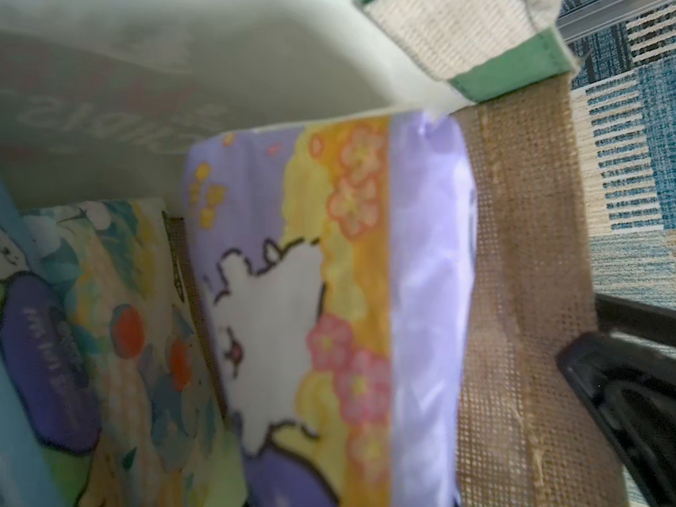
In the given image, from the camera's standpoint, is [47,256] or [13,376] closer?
[13,376]

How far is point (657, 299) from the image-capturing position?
1.686 feet

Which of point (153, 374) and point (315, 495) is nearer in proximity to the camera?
point (315, 495)

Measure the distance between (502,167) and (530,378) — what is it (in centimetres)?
7.2

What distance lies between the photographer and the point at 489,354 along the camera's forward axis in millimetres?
140

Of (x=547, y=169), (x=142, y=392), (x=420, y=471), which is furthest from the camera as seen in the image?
(x=142, y=392)

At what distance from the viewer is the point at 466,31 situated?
0.083 metres

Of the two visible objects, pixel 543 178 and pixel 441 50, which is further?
pixel 543 178

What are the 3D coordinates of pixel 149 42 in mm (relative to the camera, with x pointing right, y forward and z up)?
(-39, 75, 41)

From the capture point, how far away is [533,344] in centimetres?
12.8

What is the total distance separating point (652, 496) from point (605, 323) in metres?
0.046

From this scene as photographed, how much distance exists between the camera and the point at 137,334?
0.507ft

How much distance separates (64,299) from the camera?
12.7 centimetres

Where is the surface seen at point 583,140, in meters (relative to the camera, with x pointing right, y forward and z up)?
(0.379, 0.535, 0.164)

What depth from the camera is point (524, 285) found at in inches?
4.98

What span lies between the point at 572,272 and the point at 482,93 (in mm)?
63

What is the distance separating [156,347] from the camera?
167 mm

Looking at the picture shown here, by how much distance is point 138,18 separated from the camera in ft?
0.223

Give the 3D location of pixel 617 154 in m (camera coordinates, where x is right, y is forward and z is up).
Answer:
(0.412, 0.509, 0.137)

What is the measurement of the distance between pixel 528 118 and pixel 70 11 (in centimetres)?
12.3

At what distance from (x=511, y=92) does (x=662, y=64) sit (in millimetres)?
548

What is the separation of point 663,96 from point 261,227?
64.3cm

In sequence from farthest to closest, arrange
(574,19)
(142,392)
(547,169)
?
(574,19) → (142,392) → (547,169)
